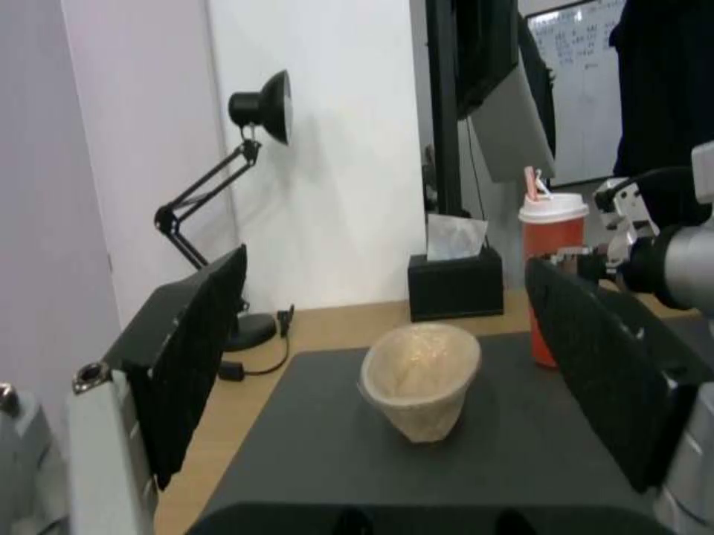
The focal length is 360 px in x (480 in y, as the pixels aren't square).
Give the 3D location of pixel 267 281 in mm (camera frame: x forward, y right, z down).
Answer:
(1046, -253, 28)

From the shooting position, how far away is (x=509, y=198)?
9.808ft

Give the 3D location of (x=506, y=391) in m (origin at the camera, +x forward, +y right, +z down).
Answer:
(0.524, 0.219, 0.133)

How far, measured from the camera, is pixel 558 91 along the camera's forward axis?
8.701 ft

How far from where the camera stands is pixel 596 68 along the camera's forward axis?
2.578 meters

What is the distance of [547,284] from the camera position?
4.72 inches

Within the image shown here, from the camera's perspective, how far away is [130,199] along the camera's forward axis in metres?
1.049

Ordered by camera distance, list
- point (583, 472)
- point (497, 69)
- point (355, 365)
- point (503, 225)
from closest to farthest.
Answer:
1. point (583, 472)
2. point (355, 365)
3. point (497, 69)
4. point (503, 225)

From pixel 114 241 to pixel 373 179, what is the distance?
2.571ft

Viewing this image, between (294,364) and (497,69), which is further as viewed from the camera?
(497,69)

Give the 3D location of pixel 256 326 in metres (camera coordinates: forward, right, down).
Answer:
(0.864, -0.235, 0.103)

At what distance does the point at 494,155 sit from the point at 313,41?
4.935 ft

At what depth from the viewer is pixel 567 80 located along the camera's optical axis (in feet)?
8.626

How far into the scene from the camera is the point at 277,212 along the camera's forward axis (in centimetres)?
101.2

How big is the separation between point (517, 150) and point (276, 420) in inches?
71.64

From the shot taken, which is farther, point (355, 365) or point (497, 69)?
point (497, 69)

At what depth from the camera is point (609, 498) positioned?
349 mm

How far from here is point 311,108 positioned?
3.130 ft

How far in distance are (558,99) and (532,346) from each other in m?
2.615

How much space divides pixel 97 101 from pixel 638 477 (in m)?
1.284

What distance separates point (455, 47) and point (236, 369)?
0.766m

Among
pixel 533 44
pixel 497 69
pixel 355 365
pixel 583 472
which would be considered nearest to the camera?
pixel 583 472
